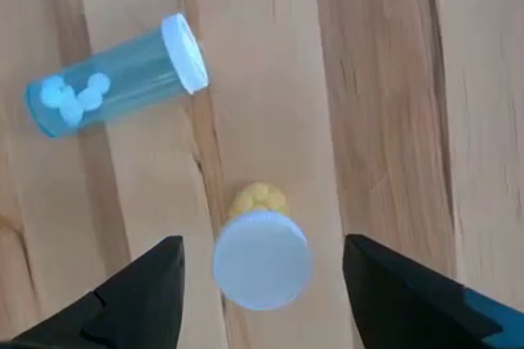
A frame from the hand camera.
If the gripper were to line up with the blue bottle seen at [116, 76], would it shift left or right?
Left
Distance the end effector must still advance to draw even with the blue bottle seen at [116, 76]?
6.5cm
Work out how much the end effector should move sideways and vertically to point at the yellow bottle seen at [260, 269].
Left by 0.3cm / down by 0.6cm
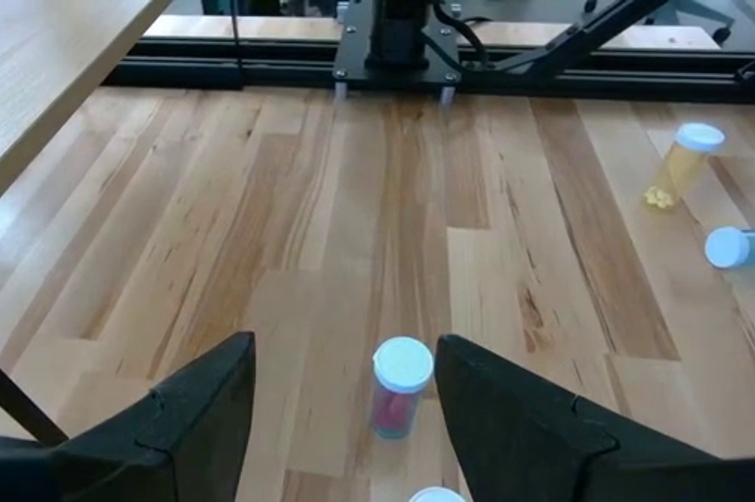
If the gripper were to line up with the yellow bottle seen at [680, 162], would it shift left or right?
Right
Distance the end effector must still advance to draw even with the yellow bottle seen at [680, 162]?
25.1cm
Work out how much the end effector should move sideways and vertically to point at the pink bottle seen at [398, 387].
Right by 2.8cm / down by 6.6cm
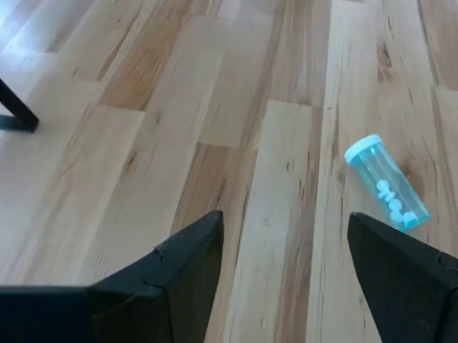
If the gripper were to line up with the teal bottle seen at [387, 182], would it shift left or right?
Right
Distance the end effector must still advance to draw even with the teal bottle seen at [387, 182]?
9.1cm
